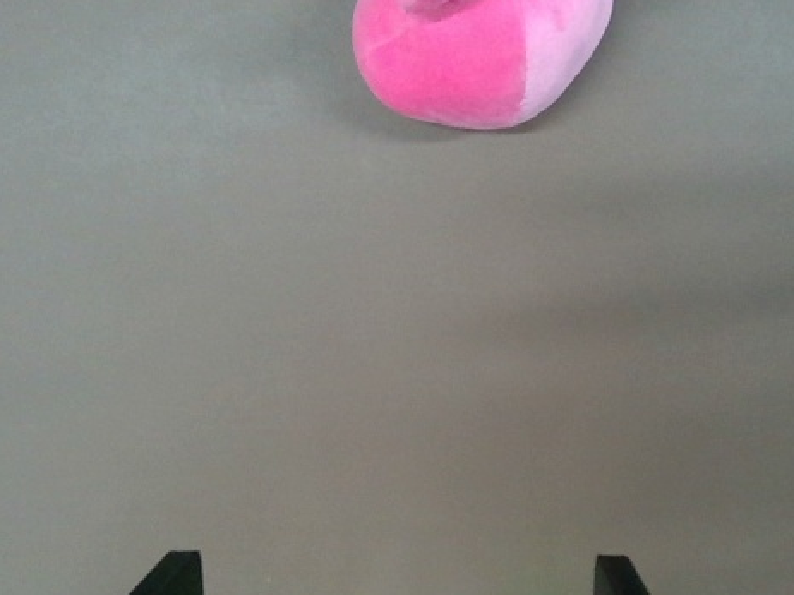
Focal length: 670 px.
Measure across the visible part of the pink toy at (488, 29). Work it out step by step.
True span ≈ 16.8 cm
Opposite edges: (352, 29), (606, 29)
Span in pixels = 606 - 352 = 254 px
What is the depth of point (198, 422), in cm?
64.1
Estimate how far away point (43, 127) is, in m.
0.559
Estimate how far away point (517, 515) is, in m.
0.674
